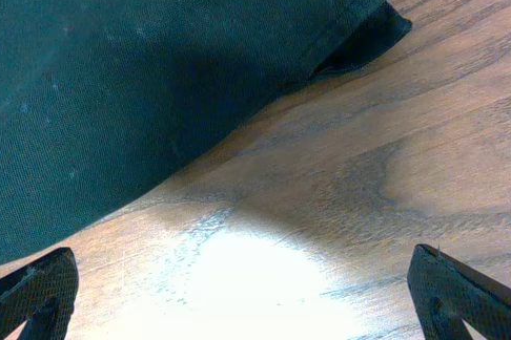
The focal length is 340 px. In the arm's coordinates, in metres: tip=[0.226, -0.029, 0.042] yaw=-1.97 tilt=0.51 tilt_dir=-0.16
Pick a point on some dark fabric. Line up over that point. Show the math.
Dark fabric: pixel (92, 67)
Where the gripper would land: (256, 237)
Gap right in the image: about -0.071 m
Gap up in the image: about 0.074 m
Image right, in the arm's axes = (cos(yaw), sin(yaw)) = (cos(-1.97), sin(-1.97)) = (-0.389, -0.921)
Image up, in the arm's axes = (-sin(yaw), cos(yaw)) = (0.921, -0.389)
Move = gap right * image right + gap up * image up = -0.071 * (-0.389, -0.921) + 0.074 * (0.921, -0.389) = (0.096, 0.037) m
Target = tip + move = (0.226, -0.029) + (0.096, 0.037) = (0.322, 0.008) m
Distance to move = sqrt(0.096^2 + 0.037^2) = 0.103 m
Already lined up (within 0.02 m)? 0.103 >= 0.02, so no
